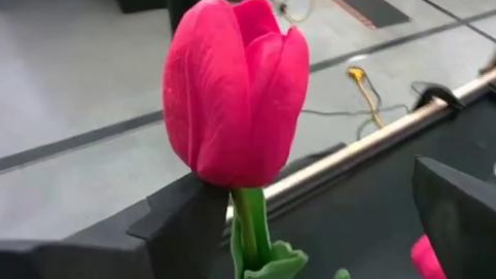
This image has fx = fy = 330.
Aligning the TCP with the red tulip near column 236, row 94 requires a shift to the left.
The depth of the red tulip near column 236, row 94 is 3.0 inches.
